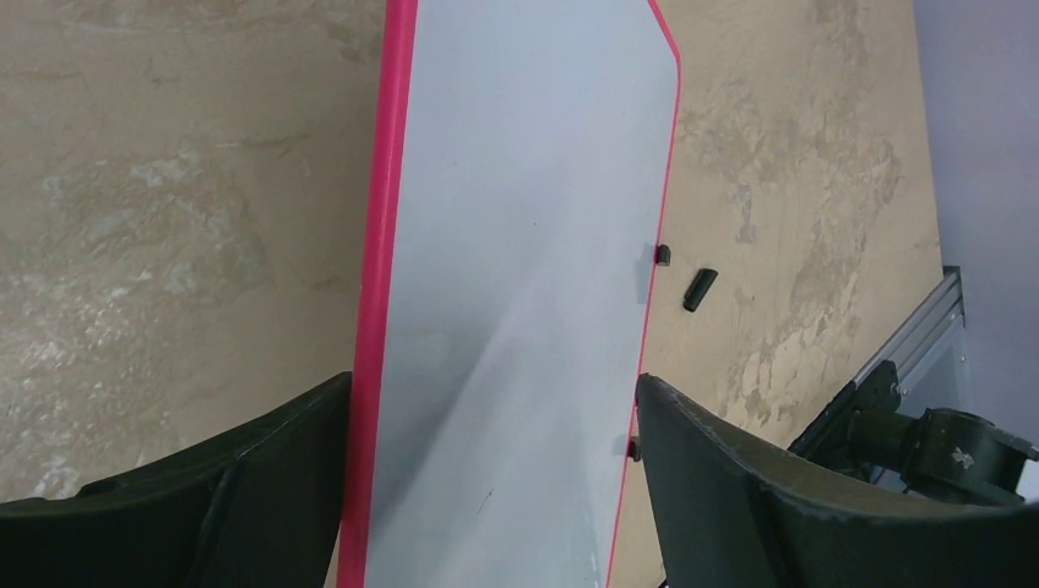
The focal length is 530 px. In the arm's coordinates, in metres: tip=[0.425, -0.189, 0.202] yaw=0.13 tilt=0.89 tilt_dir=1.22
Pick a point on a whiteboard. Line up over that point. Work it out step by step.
Whiteboard: pixel (528, 91)
Going straight down, the gripper lands at: (473, 372)
Gap right in the picture ≈ 0.023 m
Gap up in the picture ≈ 0.090 m
Picture right, in the arm's axes = (cos(yaw), sin(yaw)) = (cos(0.13), sin(0.13)) = (0.992, 0.130)
Picture up, in the arm's axes = (-sin(yaw), cos(yaw)) = (-0.130, 0.992)
Move = gap right × picture right + gap up × picture up = 0.023 × (0.992, 0.130) + 0.090 × (-0.130, 0.992) = (0.011, 0.092) m
New position = tip + move = (0.425, -0.189) + (0.011, 0.092) = (0.436, -0.097) m
Distance to move = √(0.011² + 0.092²) = 0.093 m
Lined up before the move (within 0.02 m)? 0.093 ≥ 0.02, so no
